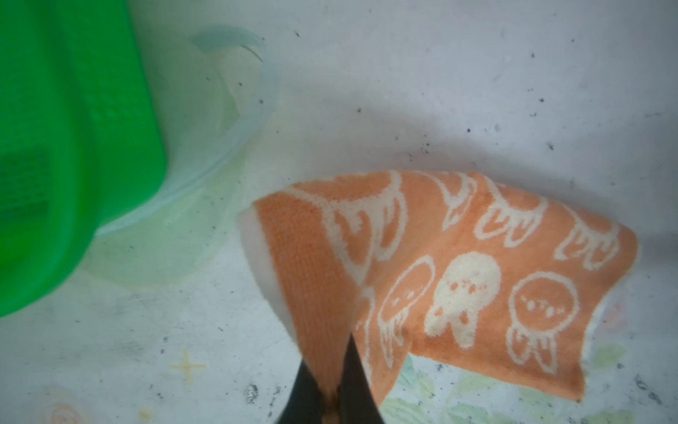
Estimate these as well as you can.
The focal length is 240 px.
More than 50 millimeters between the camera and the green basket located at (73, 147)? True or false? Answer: true
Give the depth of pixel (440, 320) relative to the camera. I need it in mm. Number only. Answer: 168
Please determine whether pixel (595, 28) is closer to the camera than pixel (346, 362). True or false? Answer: false
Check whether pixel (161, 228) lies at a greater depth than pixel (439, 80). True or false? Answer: true
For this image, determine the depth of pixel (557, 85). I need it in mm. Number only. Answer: 163
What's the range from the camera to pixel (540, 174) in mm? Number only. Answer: 171
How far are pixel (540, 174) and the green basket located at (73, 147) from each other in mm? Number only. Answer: 261
